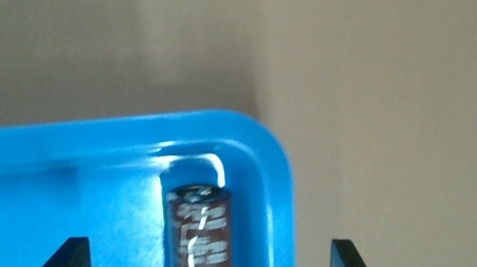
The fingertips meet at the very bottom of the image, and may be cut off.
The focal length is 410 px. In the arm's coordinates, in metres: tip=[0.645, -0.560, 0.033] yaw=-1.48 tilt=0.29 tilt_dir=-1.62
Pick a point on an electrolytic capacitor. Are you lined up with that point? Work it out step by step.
Electrolytic capacitor: pixel (202, 257)
Spot straight below the gripper: (205, 251)
Gap right in the image ~ -0.001 m
Gap up in the image ~ -0.003 m
Image right, in the arm's axes = (cos(yaw), sin(yaw)) = (cos(-1.48), sin(-1.48)) = (0.091, -0.996)
Image up, in the arm's axes = (-sin(yaw), cos(yaw)) = (0.996, 0.091)
Move = gap right * image right + gap up * image up = -0.001 * (0.091, -0.996) + (-0.003) * (0.996, 0.091) = (-0.003, 0.001) m
Goal = tip + move = (0.645, -0.560) + (-0.003, 0.001) = (0.642, -0.559) m
Distance to move = sqrt((-0.003)**2 + 0.001**2) = 0.003 m
Lined up (within 0.02 m)? 0.003 < 0.02, so yes
